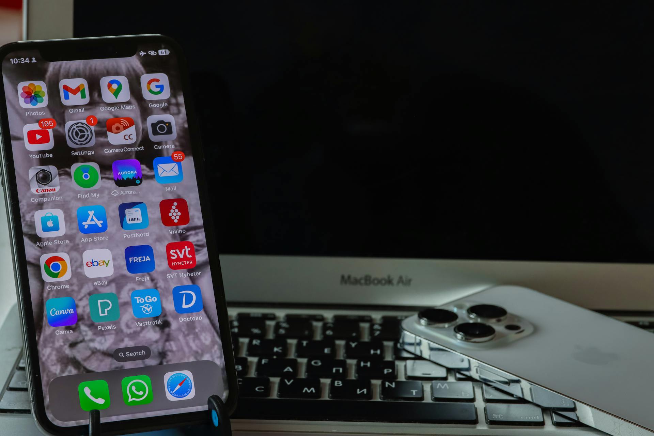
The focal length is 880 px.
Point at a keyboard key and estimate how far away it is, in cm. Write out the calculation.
Pixel: (356, 411)
Endpoints: (237, 410), (476, 414)
Size in pixels = sqrt((476 - 237)**2 + (414 - 410)**2) = 239 px
Physical size ~ 8.4 cm
Distance from the camera = focal length * physical size / size in pixels = 880 * 8.4 / 239 = 30.9 cm
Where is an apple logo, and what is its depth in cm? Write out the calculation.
Pixel: (593, 355)
Endpoints: (572, 353), (619, 359)
Size in pixels = sqrt((619 - 572)**2 + (359 - 353)**2) = 47 px
Physical size ~ 1.7 cm
Distance from the camera = focal length * physical size / size in pixels = 880 * 1.7 / 47 = 31.8 cm
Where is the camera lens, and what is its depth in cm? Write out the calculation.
Pixel: (437, 317)
Endpoints: (418, 315), (457, 318)
Size in pixels = sqrt((457 - 418)**2 + (318 - 315)**2) = 39 px
Physical size ~ 1.6 cm
Distance from the camera = focal length * physical size / size in pixels = 880 * 1.6 / 39 = 36.1 cm
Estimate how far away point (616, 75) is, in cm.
37.5
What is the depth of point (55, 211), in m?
0.309
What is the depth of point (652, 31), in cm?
37.1
